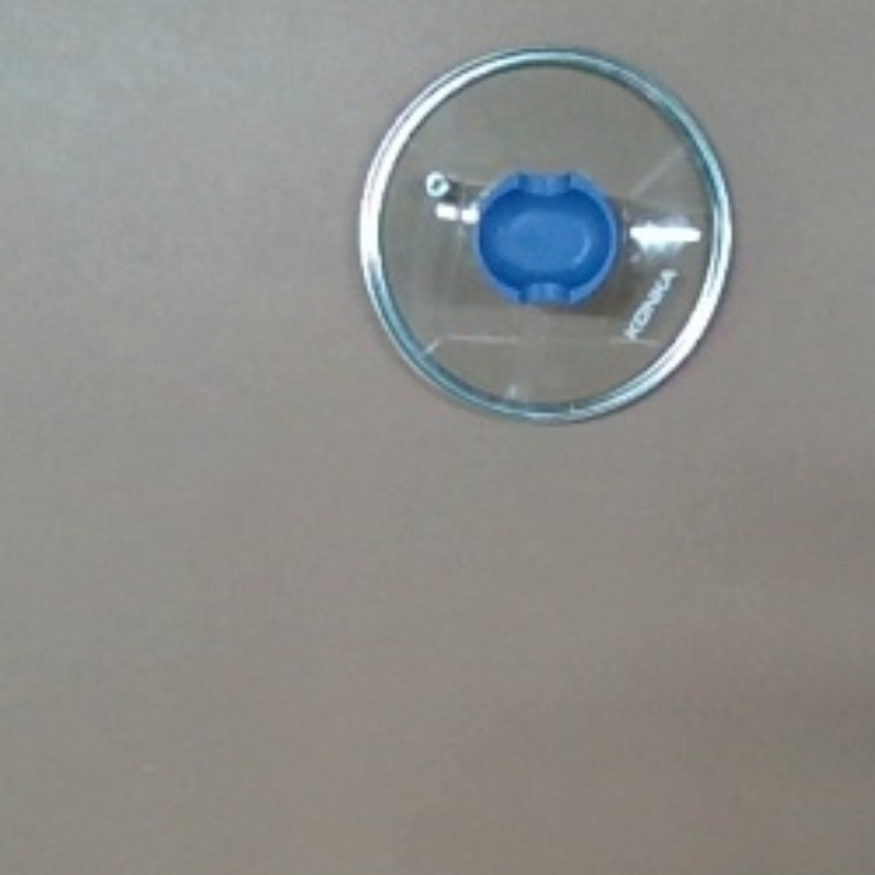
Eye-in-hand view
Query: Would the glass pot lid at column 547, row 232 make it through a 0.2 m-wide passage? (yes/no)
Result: Yes.
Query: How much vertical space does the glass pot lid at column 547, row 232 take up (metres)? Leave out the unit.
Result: 0.062
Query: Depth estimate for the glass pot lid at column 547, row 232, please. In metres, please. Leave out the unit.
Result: 0.580
